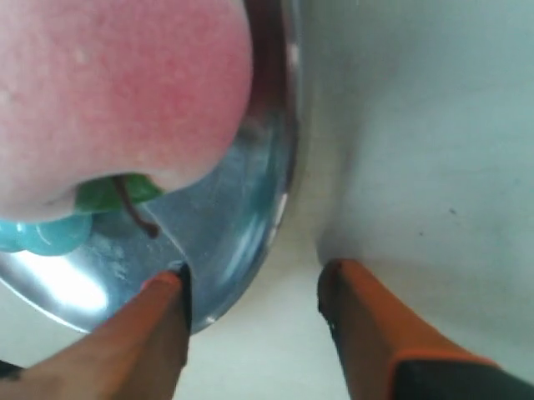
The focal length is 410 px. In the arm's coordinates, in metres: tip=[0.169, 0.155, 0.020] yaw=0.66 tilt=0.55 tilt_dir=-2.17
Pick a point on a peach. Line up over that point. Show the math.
Peach: pixel (118, 92)
Going straight down, the gripper lands at: (302, 243)
Gap right in the image ≈ -0.019 m
Gap up in the image ≈ 0.063 m
Image right, in the arm's axes = (cos(yaw), sin(yaw)) = (cos(0.66), sin(0.66)) = (0.790, 0.613)
Image up, in the arm's axes = (-sin(yaw), cos(yaw)) = (-0.613, 0.790)
Move = gap right × image right + gap up × image up = -0.019 × (0.790, 0.613) + 0.063 × (-0.613, 0.790) = (-0.054, 0.038) m
Target = tip + move = (0.169, 0.155) + (-0.054, 0.038) = (0.115, 0.193) m
Length of the move = √((-0.054)² + 0.038²) = 0.066 m
Lined up already (within 0.02 m)? 0.066 ≥ 0.02, so no
